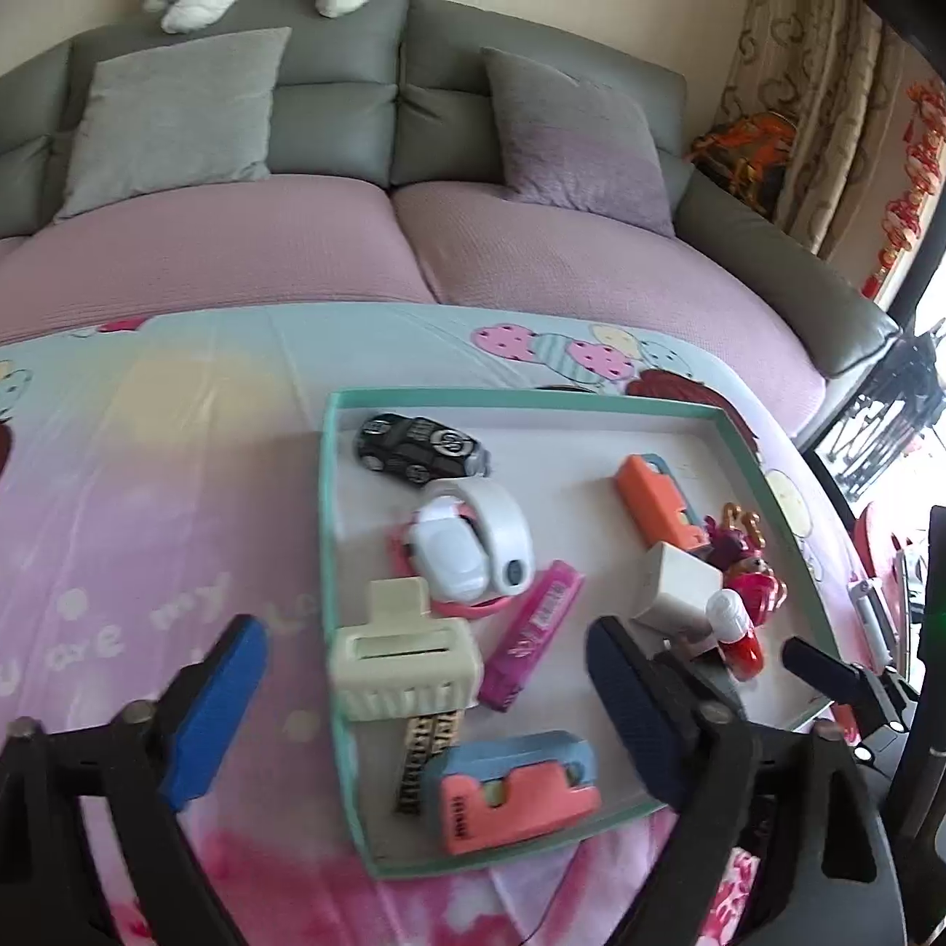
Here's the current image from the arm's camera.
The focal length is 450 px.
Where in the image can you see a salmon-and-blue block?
(515, 789)
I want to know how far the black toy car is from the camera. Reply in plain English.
The depth at the black toy car is 22cm.
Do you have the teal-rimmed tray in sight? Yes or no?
Yes
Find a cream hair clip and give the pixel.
(399, 666)
